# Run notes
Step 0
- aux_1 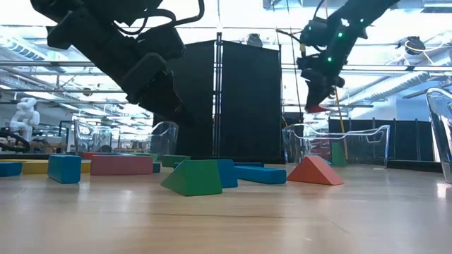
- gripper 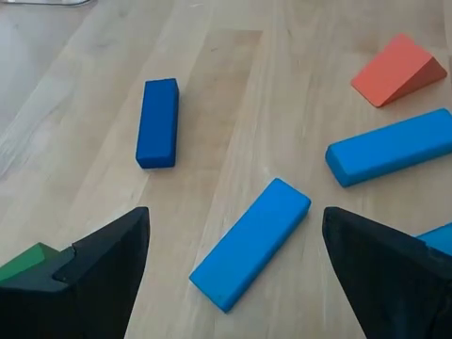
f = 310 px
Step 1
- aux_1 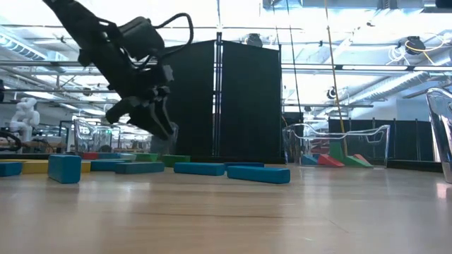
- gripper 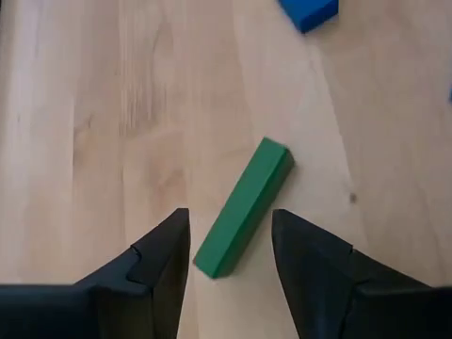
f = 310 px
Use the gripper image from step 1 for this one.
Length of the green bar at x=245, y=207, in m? ~0.074 m
